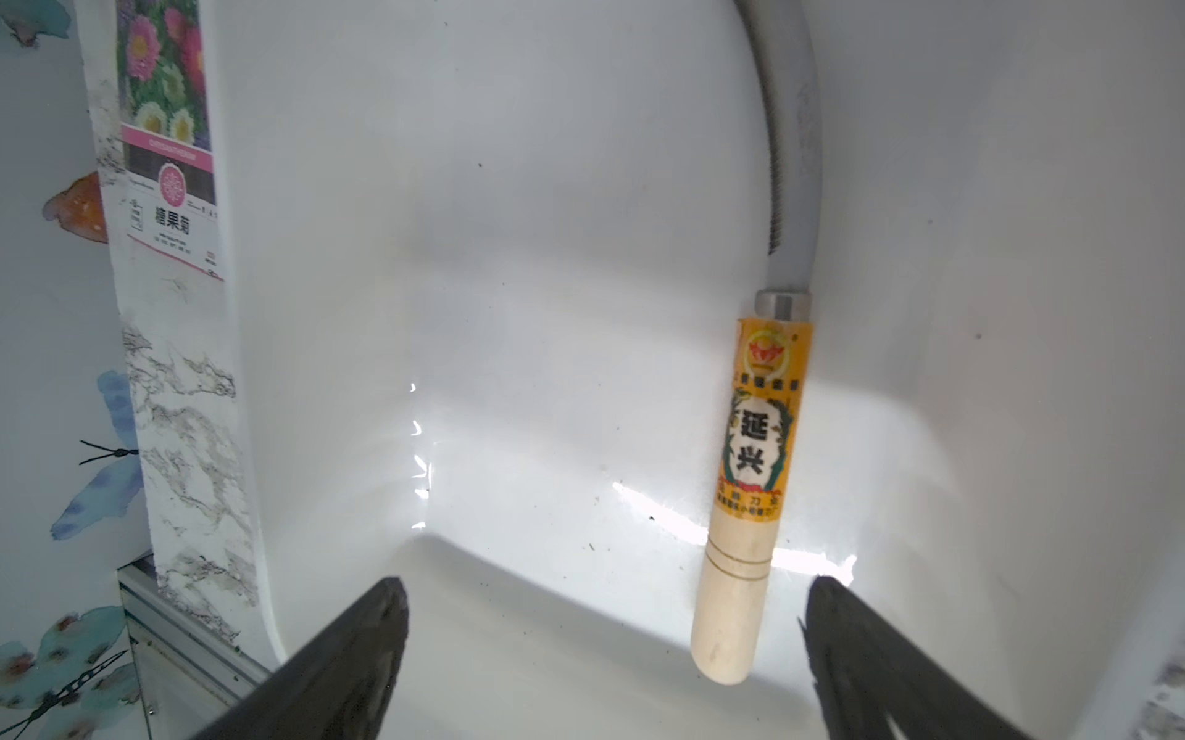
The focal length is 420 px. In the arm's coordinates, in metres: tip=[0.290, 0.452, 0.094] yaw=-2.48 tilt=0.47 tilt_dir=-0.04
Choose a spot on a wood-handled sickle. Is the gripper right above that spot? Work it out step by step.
Wood-handled sickle: at (771, 335)
Going straight down, the gripper lands at: (666, 471)
Error right in the image ~ 0.035 m
Error up in the image ~ 0.054 m
Image right, in the arm's axes = (cos(yaw), sin(yaw)) = (cos(-2.48), sin(-2.48)) = (-0.789, -0.614)
Image up, in the arm's axes = (-sin(yaw), cos(yaw)) = (0.614, -0.789)
Move = error right * image right + error up * image up = 0.035 * (-0.789, -0.614) + 0.054 * (0.614, -0.789) = (0.006, -0.064) m
New position = tip + move = (0.290, 0.452) + (0.006, -0.064) = (0.296, 0.388) m
Distance to move = sqrt(0.006**2 + (-0.064)**2) = 0.064 m
Lined up (within 0.02 m)? 0.064 >= 0.02, so no
